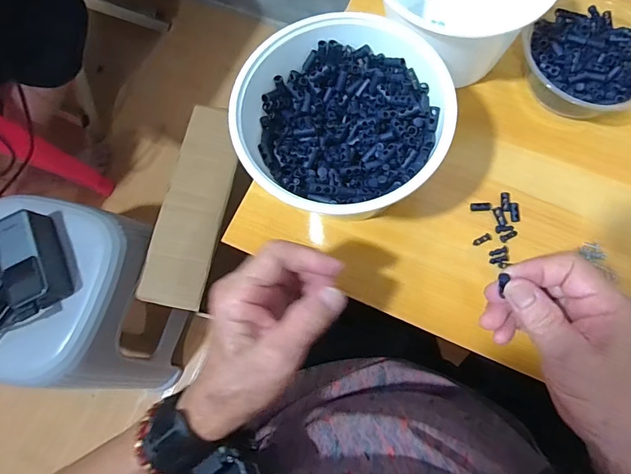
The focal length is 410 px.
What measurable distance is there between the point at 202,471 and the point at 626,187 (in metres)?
0.438

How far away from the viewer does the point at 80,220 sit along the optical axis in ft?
2.227

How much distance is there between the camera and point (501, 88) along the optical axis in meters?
0.406

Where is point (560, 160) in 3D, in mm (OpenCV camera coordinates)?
(251, -79, 385)

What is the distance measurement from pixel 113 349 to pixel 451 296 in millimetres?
555

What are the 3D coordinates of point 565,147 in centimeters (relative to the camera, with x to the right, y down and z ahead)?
(25.8, -9.3, 38.6)

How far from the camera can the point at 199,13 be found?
3.525 feet

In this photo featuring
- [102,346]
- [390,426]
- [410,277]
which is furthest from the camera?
[102,346]

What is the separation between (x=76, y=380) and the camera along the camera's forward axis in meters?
0.674

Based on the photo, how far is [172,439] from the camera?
11.48 inches

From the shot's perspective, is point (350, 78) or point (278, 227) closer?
point (350, 78)

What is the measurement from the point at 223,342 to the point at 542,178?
0.331 m

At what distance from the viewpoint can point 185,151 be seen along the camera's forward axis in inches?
28.40

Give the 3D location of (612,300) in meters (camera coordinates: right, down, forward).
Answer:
(0.188, 0.039, 0.243)

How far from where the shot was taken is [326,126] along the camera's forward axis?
36.0cm

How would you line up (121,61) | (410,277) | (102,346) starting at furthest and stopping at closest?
(121,61), (102,346), (410,277)

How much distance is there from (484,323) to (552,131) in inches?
9.23

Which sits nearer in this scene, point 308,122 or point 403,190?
point 403,190

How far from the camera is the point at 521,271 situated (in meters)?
0.272

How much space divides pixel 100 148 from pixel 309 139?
0.910 metres

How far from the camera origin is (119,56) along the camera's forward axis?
1.062m

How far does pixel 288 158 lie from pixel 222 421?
19.3 cm

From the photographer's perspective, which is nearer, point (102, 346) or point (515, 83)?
point (515, 83)
